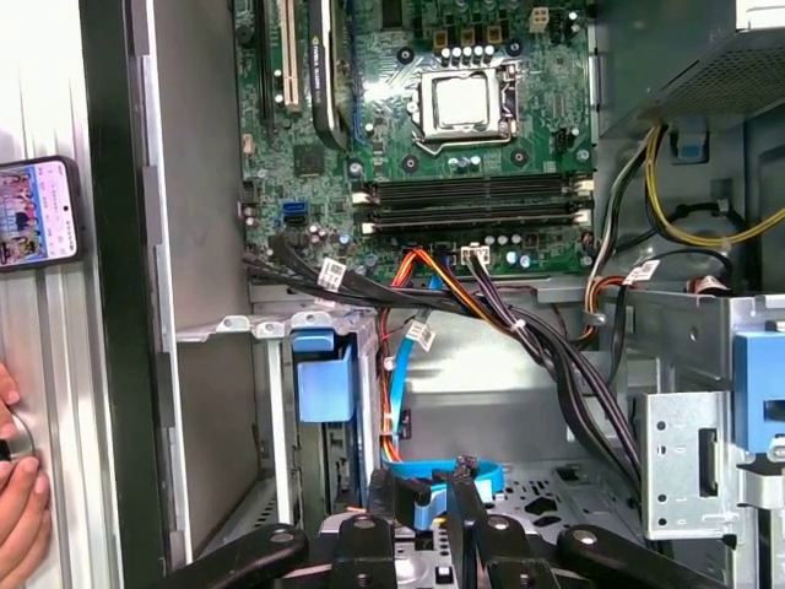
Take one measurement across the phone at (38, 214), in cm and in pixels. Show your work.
True size ≈ 7.8 cm
Edge pixels: (37, 160), (40, 264)
Size in pixels = √((40 - 37)² + (264 - 160)²) = 104 px
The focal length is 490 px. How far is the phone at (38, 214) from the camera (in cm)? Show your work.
Depth = focal length · true size / size in pixels = 490 · 7.8 / 104 = 36.8 cm
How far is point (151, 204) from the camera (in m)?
0.196
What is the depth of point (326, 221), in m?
0.344
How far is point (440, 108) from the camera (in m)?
0.332
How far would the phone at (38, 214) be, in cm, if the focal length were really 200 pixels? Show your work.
Depth = focal length · true size / size in pixels = 200 · 7.8 / 104 = 15.0 cm
